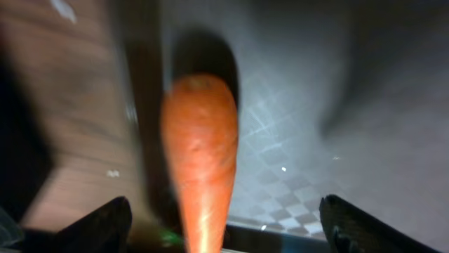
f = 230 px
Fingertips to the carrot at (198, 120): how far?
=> 1.6 inches
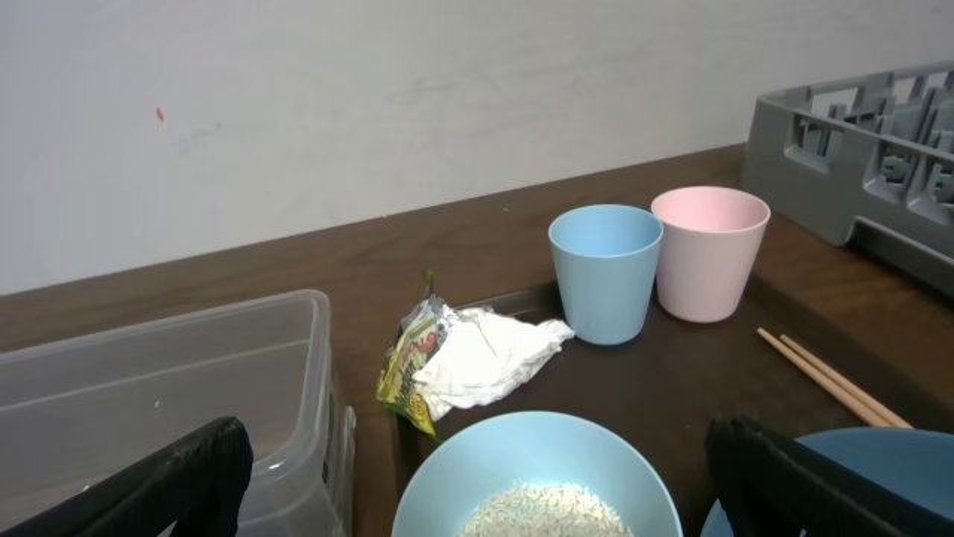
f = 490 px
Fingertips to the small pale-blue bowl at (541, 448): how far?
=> 6.5 inches
